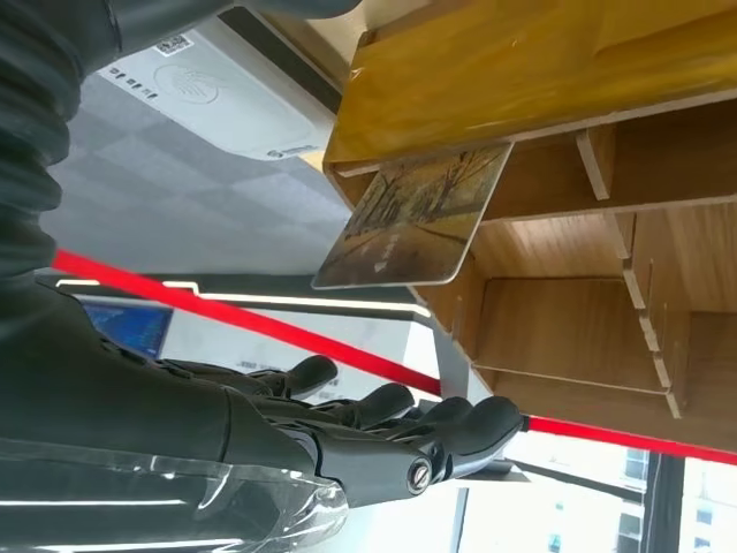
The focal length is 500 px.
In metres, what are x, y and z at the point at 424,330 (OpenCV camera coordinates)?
(0.386, 0.368, 3.392)

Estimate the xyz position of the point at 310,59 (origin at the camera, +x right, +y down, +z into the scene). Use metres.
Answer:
(-0.027, -0.103, 0.238)

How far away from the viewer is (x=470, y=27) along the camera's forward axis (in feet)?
0.555

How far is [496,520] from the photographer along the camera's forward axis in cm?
370.7

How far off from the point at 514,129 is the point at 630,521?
12.533 ft

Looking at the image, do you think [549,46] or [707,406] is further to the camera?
[707,406]

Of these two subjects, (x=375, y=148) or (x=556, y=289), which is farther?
(x=556, y=289)

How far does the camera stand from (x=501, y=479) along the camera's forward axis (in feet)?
4.326

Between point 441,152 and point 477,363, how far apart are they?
0.140 metres

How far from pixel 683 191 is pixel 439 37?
0.324ft

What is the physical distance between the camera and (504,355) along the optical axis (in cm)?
25.6

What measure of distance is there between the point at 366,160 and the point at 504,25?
0.063 metres

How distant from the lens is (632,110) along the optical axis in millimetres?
120

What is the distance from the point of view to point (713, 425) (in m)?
0.206

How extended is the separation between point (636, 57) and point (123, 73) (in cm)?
21.6

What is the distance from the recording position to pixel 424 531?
3.477m

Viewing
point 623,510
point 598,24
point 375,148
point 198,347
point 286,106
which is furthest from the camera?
point 198,347

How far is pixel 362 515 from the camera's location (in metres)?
3.027

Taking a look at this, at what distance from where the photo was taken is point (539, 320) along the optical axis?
251 millimetres

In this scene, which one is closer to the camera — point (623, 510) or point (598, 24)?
point (598, 24)

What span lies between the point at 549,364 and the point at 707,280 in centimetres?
7.8

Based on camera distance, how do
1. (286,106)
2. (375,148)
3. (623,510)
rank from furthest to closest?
(623,510) → (286,106) → (375,148)

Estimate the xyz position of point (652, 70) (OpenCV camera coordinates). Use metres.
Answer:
(0.070, -0.051, 0.119)
